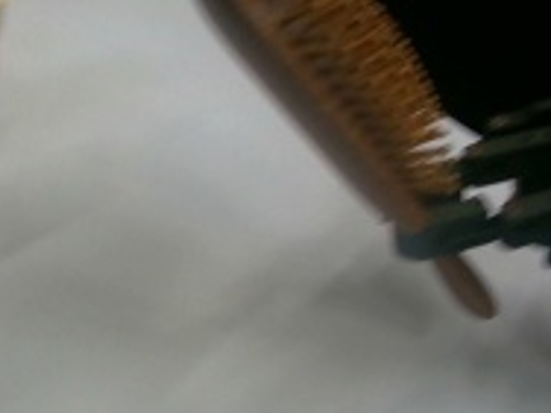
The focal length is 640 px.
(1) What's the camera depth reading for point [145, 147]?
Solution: 39.9 centimetres.
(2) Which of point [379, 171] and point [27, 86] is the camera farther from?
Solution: Point [27, 86].
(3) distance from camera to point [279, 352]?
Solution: 32.7 centimetres.
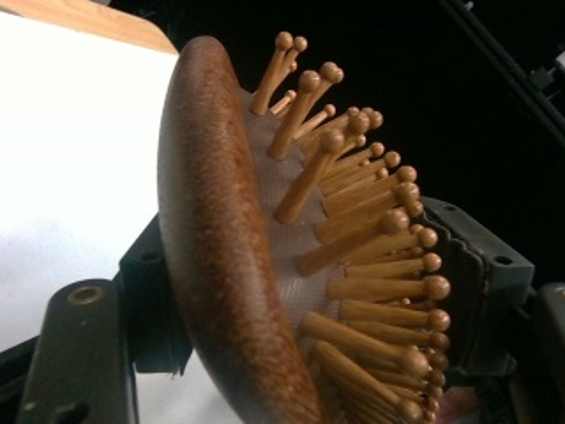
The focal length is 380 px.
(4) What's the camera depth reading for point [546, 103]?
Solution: 91.1 centimetres.
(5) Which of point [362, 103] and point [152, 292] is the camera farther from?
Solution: Point [362, 103].
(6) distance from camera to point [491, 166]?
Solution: 99.9 centimetres.
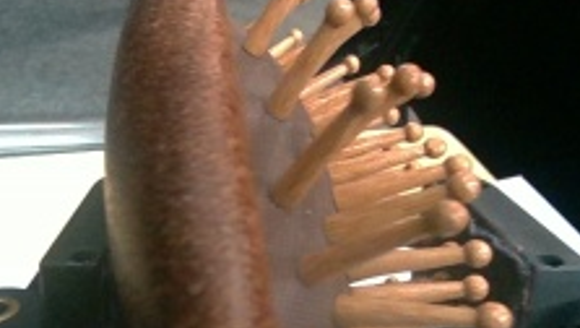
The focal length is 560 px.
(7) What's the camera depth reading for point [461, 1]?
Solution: 139.8 centimetres.
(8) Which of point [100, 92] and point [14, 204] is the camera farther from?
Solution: Point [100, 92].
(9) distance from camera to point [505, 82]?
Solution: 130.7 centimetres.
